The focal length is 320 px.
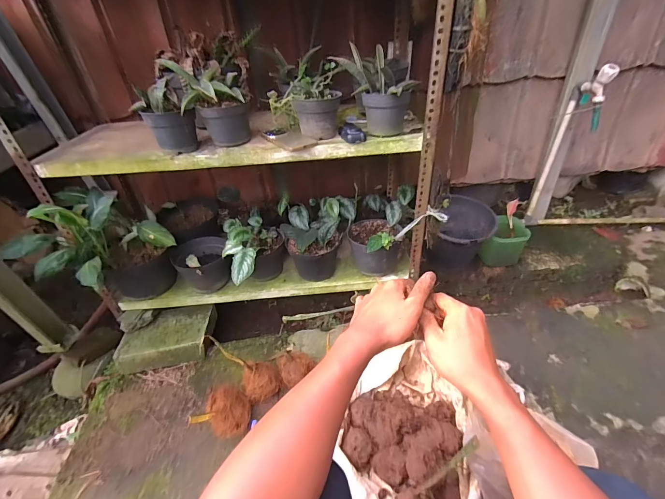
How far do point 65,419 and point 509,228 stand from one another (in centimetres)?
166.7

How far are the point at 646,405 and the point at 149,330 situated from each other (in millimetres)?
1417

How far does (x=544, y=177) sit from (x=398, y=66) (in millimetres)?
789

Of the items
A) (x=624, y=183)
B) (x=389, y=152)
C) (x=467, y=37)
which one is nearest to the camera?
(x=467, y=37)

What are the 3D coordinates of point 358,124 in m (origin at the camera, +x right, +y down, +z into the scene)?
(0.075, -0.354, 0.912)

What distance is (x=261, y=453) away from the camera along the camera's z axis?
29.1cm

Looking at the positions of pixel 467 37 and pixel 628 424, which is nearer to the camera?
pixel 467 37

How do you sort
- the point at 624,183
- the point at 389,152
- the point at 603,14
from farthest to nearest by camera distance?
the point at 624,183 → the point at 603,14 → the point at 389,152

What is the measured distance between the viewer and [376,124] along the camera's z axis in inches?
31.22

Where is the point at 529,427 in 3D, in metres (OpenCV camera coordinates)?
(0.196, 0.177, 0.320)

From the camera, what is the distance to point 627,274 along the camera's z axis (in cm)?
126.8

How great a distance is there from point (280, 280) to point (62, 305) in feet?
3.190

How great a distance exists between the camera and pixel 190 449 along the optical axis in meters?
0.795

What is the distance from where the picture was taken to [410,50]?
0.987 m

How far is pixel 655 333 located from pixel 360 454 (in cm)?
101.1

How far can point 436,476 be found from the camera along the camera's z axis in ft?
2.157

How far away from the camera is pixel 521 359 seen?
0.998 meters

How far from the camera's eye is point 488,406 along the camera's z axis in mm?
345

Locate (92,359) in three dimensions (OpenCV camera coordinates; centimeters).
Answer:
(-77.1, 35.3, 103.6)

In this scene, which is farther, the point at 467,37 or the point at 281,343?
the point at 281,343

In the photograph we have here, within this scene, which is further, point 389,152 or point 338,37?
point 338,37

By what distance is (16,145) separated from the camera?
0.760m

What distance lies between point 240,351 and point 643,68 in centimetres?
171.8
